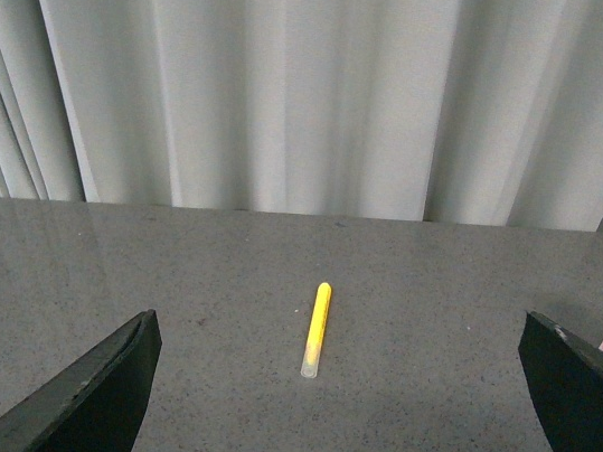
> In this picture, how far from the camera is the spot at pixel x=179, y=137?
In this image, the depth of the spot at pixel x=179, y=137 is roughly 25.1 in.
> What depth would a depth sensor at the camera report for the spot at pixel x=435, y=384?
Relative to the camera, the spot at pixel x=435, y=384 sits at a depth of 16.5 in.
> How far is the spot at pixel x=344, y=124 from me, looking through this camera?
Measured from the camera, the spot at pixel x=344, y=124 is 25.0 in away.
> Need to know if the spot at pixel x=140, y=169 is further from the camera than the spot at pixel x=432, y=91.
yes
